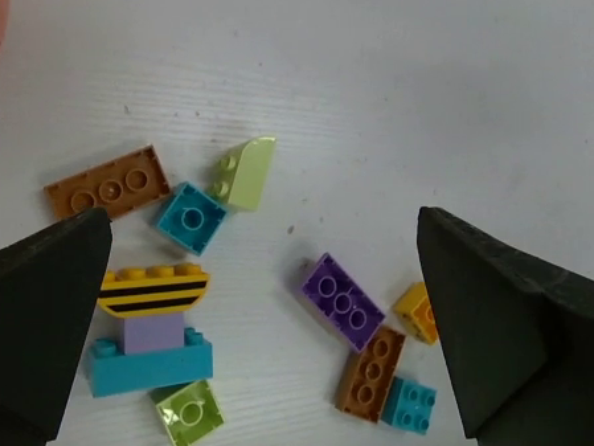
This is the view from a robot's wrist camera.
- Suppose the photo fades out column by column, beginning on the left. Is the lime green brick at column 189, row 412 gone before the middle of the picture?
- Yes.
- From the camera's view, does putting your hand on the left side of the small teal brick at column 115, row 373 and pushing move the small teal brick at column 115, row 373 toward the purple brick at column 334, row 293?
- Yes.
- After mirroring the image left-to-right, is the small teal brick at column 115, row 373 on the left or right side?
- Right.
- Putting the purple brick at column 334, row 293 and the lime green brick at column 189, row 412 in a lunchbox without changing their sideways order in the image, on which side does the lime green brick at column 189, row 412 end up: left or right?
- Left.
